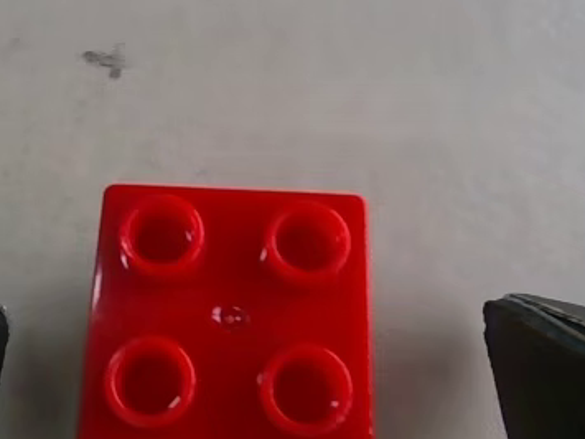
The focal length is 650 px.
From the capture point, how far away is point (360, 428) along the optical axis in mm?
77

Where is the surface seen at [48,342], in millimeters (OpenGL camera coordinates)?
(-39, -20, -98)

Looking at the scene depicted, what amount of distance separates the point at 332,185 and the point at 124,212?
0.044 m

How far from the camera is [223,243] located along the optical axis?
83mm

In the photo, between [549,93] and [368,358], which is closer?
[368,358]

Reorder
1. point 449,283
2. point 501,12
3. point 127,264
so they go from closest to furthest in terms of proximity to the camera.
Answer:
point 127,264, point 449,283, point 501,12

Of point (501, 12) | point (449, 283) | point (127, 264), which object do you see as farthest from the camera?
point (501, 12)

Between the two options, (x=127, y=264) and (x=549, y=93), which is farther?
(x=549, y=93)

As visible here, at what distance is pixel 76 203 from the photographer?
0.109 metres

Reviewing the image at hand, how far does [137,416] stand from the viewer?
0.236ft

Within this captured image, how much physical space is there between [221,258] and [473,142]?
0.059m

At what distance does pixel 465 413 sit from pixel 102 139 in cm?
7.6

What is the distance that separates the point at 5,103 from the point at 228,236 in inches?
2.34

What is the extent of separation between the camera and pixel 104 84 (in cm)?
11.8

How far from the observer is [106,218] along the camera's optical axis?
0.083 m

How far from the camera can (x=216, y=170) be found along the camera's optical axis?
0.114m

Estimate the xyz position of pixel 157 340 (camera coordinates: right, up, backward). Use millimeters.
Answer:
(-16, -15, -76)

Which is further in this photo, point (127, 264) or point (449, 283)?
point (449, 283)

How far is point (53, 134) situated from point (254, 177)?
1.47 inches

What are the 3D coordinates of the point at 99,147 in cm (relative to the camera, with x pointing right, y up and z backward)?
(-3.4, 1.3, -11.4)

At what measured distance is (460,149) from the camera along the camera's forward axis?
0.121 metres

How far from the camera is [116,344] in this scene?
0.077 meters
